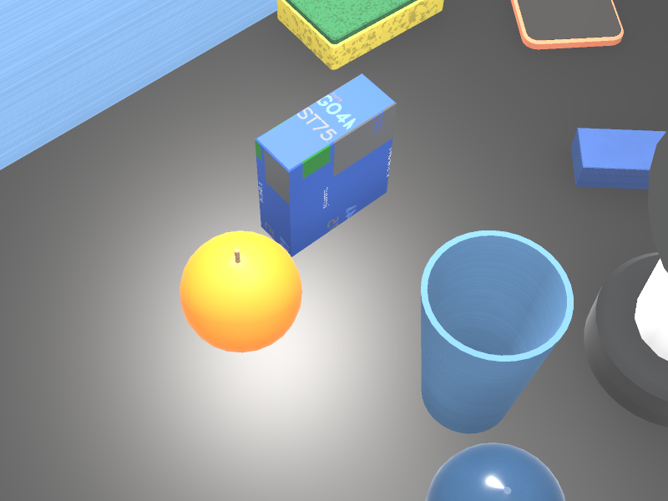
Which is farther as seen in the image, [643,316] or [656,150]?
[643,316]

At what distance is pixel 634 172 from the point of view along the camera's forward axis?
0.596m

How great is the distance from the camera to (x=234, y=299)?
49.5cm

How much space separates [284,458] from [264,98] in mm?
253

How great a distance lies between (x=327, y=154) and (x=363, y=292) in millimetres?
89

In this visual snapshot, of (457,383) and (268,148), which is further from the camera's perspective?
(268,148)

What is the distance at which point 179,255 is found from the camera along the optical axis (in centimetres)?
57.6

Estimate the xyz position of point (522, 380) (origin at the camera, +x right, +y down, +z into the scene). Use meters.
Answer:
(0.088, 0.061, 0.455)

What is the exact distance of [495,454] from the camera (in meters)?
0.447

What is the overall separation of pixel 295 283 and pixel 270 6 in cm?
58.5

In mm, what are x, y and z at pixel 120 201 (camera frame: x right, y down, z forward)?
(-131, -30, 596)

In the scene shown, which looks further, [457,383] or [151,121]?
[151,121]

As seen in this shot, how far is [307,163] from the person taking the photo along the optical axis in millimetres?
514

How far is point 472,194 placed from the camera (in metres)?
0.605

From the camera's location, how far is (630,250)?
0.585 meters

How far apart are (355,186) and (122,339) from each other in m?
0.160

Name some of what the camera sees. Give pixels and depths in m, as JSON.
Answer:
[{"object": "box", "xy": [325, 164], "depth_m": 0.527}]

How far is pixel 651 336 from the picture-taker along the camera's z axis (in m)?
0.503
